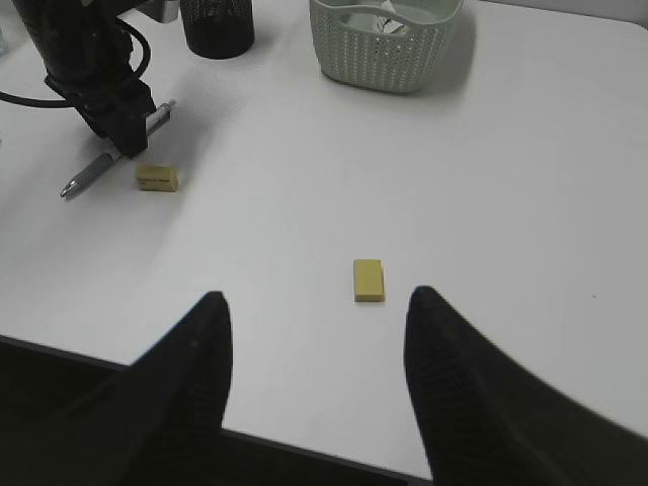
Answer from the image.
**The basket @ (399, 61): left or right of the hand?
a) right b) left**
a

**is the eraser @ (368, 270) left of the jaws
a) No b) Yes**
a

**How far should you strafe to line up with the grey pen?
a) 15 centimeters left b) 15 centimeters right**
a

**Estimate how far from the lens the eraser @ (368, 270) is.
a) 38 centimeters b) 64 centimeters**
a

**What is the forward (approach-axis) distance from the jaw tips to the basket @ (399, 61)?
a) 27 centimeters b) 41 centimeters**
b

